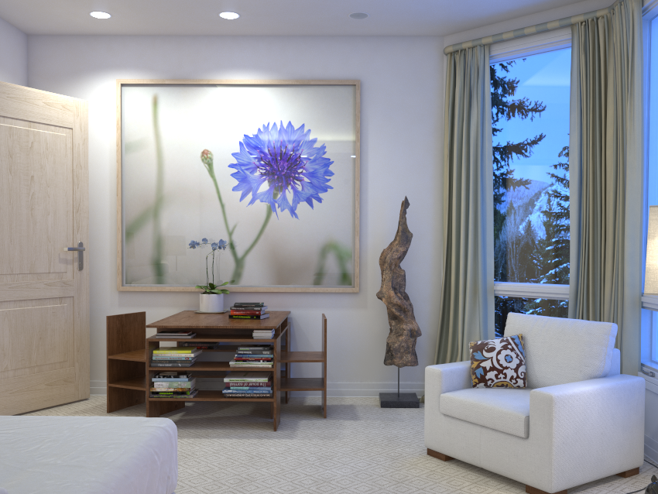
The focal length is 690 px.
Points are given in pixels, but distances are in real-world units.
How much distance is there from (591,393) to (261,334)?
71.3 inches

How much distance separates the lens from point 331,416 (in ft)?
13.8

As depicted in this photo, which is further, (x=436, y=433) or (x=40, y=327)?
(x=40, y=327)

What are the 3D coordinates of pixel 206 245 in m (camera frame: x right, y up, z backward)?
(-0.85, 0.01, -4.79)

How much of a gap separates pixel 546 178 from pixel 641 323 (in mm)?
1126

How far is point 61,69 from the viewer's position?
15.8 ft

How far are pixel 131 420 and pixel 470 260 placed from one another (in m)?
2.85

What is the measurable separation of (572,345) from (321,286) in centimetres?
198

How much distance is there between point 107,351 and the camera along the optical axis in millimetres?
4299

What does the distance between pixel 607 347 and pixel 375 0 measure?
2363mm

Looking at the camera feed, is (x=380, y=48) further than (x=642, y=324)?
Yes

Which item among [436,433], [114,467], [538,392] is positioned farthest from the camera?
[436,433]

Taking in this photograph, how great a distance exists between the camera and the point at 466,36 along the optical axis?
462 cm

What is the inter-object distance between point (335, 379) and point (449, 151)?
176 cm

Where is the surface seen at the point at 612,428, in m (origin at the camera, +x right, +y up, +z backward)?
(1.26, -0.80, -2.99)

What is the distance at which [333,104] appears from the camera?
187 inches

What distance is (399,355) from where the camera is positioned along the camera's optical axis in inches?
175

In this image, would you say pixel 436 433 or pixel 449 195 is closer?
pixel 436 433

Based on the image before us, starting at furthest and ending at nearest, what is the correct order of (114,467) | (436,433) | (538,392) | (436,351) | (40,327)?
(436,351) → (40,327) → (436,433) → (538,392) → (114,467)

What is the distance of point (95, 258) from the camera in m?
4.83

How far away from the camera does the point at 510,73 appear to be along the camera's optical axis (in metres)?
4.46

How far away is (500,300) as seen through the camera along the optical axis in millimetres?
4434

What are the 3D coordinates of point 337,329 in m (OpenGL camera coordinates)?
(0.06, -0.58, -4.77)
